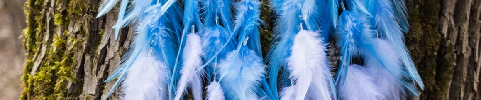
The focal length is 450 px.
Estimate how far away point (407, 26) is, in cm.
72.8
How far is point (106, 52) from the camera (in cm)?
72.4
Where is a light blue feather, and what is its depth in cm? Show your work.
Location: (215, 46)
Endpoints: (208, 81), (219, 26)
Span in the image = sqrt((219 - 208)^2 + (81 - 26)^2) = 56 px
True span: about 8.5 cm
Distance from the camera = focal length * true span / span in the image = 450 * 8.5 / 56 = 68.3 cm
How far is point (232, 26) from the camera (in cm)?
70.2
